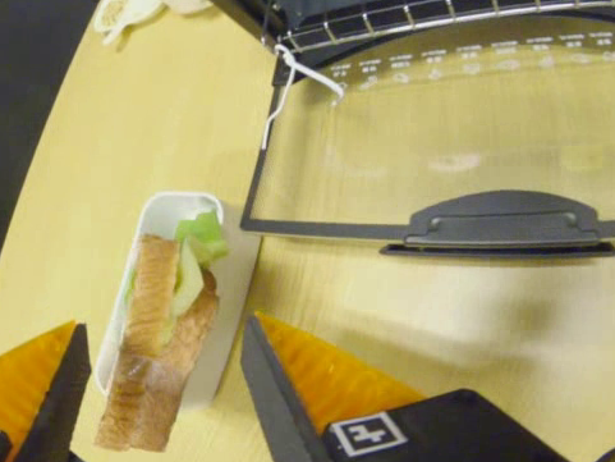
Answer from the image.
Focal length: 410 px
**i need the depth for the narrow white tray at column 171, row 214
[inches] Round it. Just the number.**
10

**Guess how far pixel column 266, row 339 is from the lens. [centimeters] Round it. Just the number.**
14

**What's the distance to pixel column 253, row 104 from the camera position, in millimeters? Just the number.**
303

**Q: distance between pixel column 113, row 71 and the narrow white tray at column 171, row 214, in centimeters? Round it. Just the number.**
30

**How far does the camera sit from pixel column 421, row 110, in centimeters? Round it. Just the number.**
24

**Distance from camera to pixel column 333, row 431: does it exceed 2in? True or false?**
True

